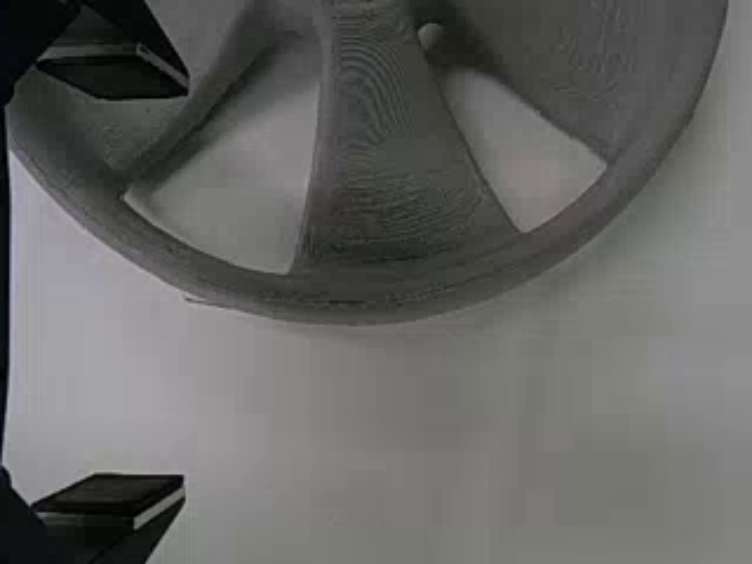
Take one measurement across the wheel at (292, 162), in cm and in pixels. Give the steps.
Physical span ≈ 22.8 cm
Endpoints: (22, 162), (661, 162)
Span in the image = 661 - 22 = 639 px
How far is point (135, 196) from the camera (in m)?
0.223
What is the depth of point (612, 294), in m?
0.231
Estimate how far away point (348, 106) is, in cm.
20.0
